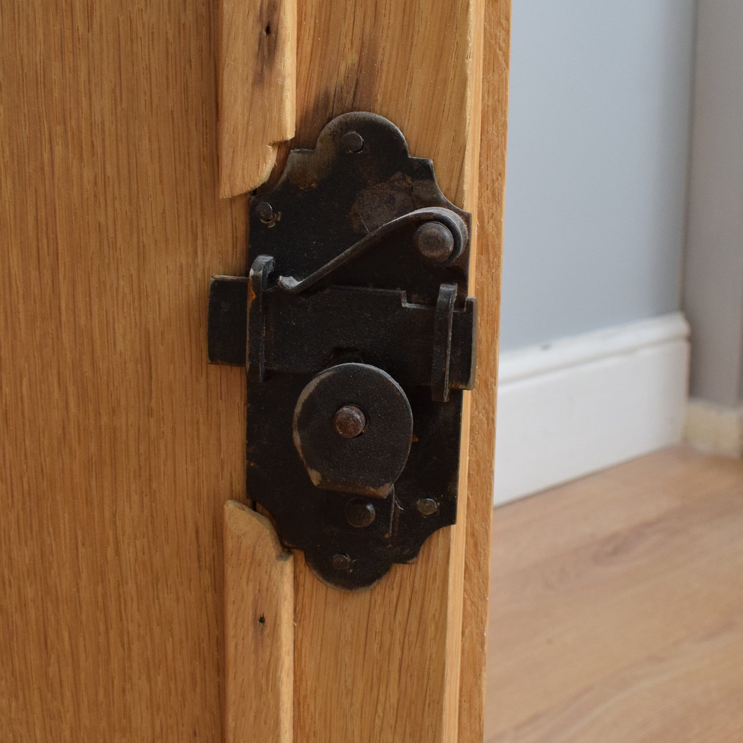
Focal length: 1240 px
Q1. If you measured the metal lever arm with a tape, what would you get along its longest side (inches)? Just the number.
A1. 2.3

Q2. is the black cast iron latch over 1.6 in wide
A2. Yes

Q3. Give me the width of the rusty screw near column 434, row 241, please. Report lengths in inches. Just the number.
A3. 0.4

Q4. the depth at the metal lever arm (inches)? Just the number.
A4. 14.7

